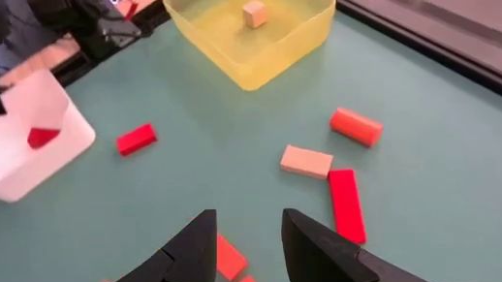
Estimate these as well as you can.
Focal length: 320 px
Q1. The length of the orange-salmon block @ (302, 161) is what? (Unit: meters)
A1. The longest measurement of the orange-salmon block @ (302, 161) is around 0.061m.

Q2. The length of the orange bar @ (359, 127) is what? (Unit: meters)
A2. The longest measurement of the orange bar @ (359, 127) is around 0.064m.

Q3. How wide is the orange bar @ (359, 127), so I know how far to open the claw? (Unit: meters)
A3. Width-wise, the orange bar @ (359, 127) comes in at 0.030m.

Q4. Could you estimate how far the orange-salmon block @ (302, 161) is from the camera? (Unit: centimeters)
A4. The orange-salmon block @ (302, 161) sits 40.6cm from the camera.

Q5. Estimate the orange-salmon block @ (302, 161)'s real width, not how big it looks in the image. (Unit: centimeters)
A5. The real-world width of the orange-salmon block @ (302, 161) is close to 3.2cm.

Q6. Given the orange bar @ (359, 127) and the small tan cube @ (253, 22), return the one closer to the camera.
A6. Of the orange bar @ (359, 127) and the small tan cube @ (253, 22), the one in front from the camera's view is the orange bar.

